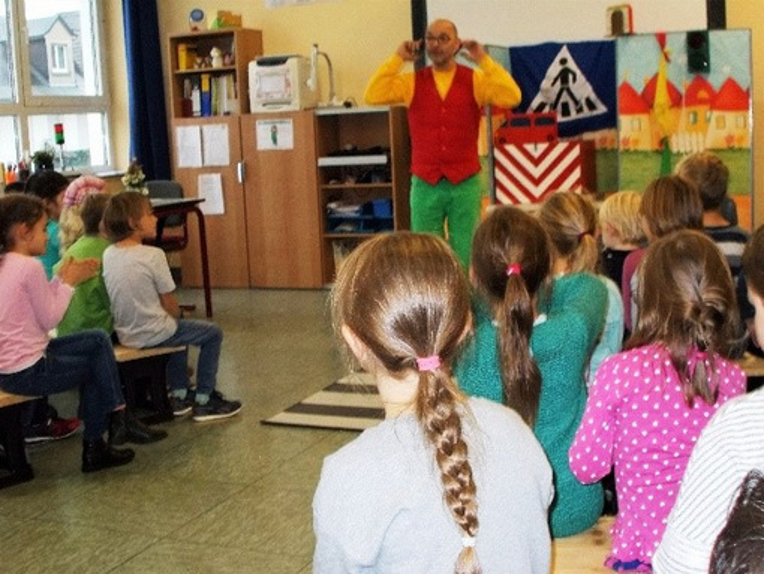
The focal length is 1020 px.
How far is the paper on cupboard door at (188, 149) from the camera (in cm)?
784.0
